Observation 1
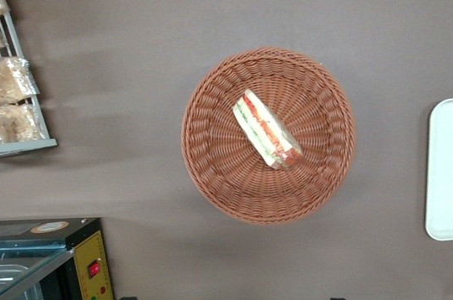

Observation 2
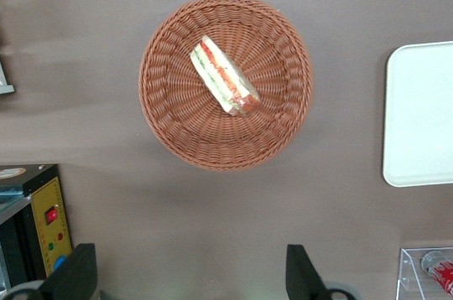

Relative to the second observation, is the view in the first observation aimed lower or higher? higher
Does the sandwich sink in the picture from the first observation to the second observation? no
